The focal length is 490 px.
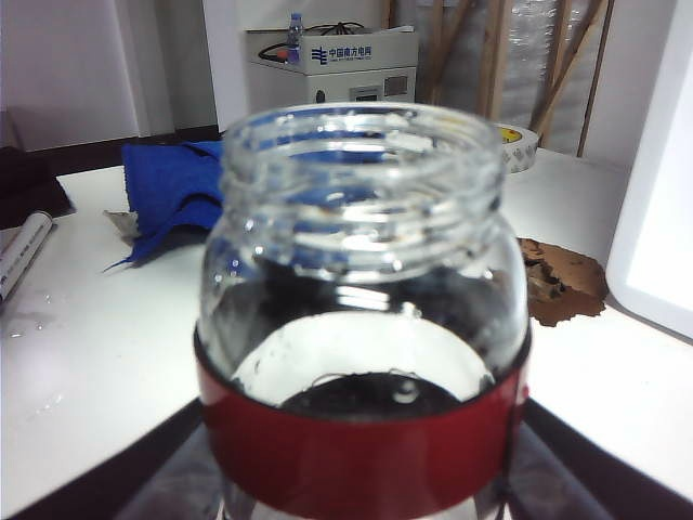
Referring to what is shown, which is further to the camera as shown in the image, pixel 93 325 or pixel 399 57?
pixel 399 57

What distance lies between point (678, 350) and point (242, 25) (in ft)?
5.923

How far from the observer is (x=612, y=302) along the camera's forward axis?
0.874ft

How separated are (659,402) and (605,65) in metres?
0.382

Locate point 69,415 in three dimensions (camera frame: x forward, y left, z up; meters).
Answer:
(0.204, 0.117, -0.065)

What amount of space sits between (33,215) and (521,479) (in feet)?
1.240

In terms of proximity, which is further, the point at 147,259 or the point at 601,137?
the point at 601,137

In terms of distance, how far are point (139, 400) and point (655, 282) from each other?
24.8cm

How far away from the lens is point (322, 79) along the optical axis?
1.572 meters

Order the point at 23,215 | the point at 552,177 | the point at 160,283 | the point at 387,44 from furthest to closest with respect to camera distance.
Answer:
1. the point at 387,44
2. the point at 552,177
3. the point at 23,215
4. the point at 160,283

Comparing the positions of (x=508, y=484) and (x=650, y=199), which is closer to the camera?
(x=508, y=484)

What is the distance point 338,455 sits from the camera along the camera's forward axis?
0.074 m

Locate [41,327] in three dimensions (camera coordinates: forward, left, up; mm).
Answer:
(257, 162, -36)

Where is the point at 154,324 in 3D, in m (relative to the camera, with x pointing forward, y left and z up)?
(0.258, 0.104, -0.034)

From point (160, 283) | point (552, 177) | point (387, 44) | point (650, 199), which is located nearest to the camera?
point (650, 199)

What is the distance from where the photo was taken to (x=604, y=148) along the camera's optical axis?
1.629 feet

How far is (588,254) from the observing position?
0.320 meters

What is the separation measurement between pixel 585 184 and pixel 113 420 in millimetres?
400

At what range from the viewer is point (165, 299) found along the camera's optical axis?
0.909 ft

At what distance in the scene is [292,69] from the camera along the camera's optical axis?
1.558 meters

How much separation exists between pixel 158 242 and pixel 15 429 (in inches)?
5.51

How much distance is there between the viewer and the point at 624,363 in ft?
0.738

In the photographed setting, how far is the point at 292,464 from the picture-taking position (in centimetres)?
7.6
